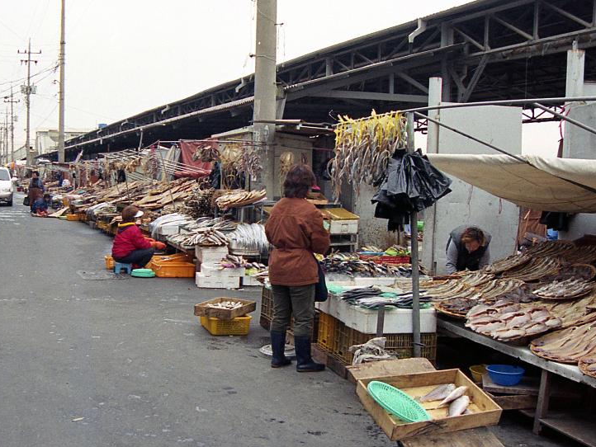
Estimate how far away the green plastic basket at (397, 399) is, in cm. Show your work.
Opposite edges: (368, 382), (426, 421)
Real size ≈ 44.1 cm
Size in pixels = sqrt((426 - 368)^2 + (421 - 382)^2) = 70 px
Focal length ≈ 670 px
Distance from the camera = focal length * real size / size in pixels = 670 * 44.1 / 70 = 422.1 cm
